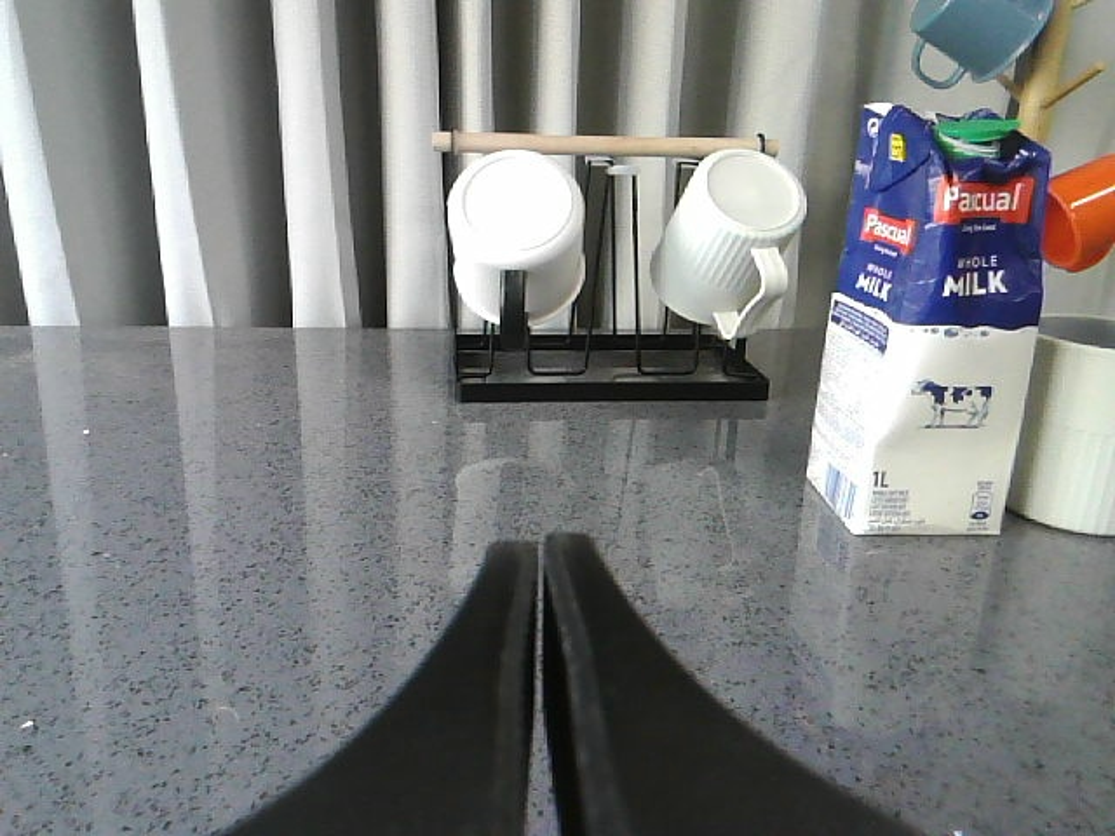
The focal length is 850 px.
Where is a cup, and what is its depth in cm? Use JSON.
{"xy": [718, 265], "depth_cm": 55.1}
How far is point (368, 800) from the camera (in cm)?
6.2
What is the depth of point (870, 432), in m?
0.409
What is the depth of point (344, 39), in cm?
70.7
